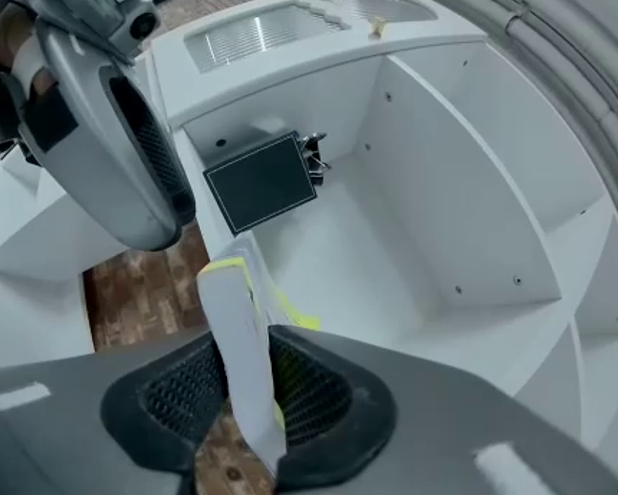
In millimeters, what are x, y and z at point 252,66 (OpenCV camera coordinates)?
(-59, -222, 207)

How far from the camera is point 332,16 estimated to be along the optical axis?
255mm

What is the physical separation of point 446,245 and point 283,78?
0.36 metres

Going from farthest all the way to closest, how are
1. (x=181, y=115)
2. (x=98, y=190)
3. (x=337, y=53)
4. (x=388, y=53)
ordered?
(x=388, y=53)
(x=337, y=53)
(x=181, y=115)
(x=98, y=190)

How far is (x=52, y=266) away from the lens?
0.28 metres

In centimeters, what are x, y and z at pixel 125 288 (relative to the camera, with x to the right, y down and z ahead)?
(-45.8, 12.4, 43.6)

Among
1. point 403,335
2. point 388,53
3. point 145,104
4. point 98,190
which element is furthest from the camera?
point 403,335

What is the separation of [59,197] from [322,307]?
18.31 inches

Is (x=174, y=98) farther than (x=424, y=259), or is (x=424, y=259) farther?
(x=424, y=259)

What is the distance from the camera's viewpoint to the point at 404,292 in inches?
16.73

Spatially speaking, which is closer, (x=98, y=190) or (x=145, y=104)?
(x=98, y=190)

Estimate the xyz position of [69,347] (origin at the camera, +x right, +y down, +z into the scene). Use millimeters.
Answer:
(-542, 275, 310)

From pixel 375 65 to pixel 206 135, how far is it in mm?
272

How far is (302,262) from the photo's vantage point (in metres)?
0.43

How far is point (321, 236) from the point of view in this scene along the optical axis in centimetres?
44.0

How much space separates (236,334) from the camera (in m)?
0.08

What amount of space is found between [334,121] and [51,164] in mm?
387

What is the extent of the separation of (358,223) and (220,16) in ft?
1.64

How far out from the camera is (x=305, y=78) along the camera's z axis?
0.23m

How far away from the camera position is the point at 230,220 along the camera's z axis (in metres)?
0.25

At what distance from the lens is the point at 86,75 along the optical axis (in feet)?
0.11

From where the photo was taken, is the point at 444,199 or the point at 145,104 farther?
the point at 444,199

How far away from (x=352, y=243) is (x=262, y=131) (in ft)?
0.89
